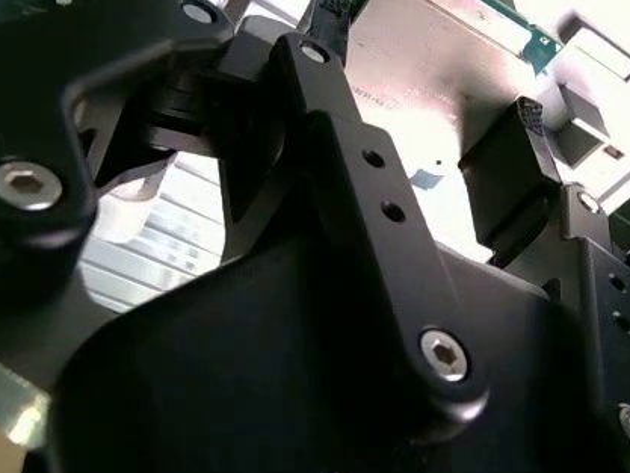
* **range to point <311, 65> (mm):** 108
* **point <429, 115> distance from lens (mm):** 155
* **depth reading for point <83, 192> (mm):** 68
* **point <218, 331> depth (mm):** 69
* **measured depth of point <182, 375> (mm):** 63
